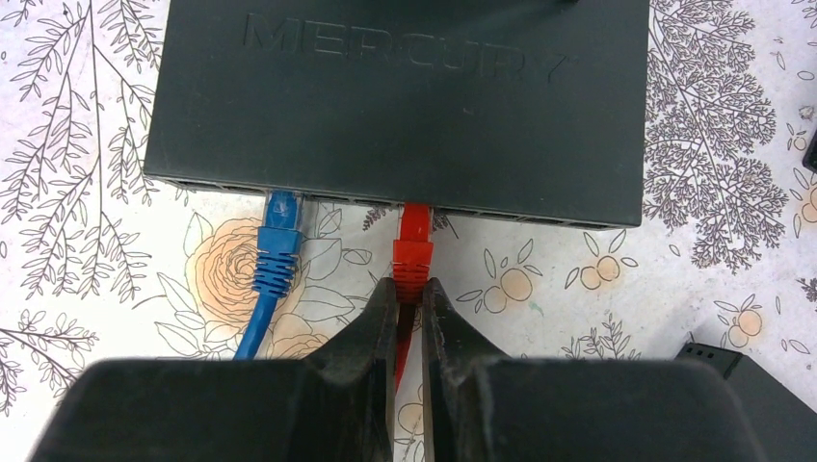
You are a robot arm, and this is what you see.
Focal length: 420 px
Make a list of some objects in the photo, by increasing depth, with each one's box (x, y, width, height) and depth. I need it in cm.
1. black plastic part: [677, 343, 140, 118]; 13.2 cm
2. black plastic part: [145, 0, 503, 228]; 13.3 cm
3. blue ethernet cable: [234, 191, 68, 169]; 13.8 cm

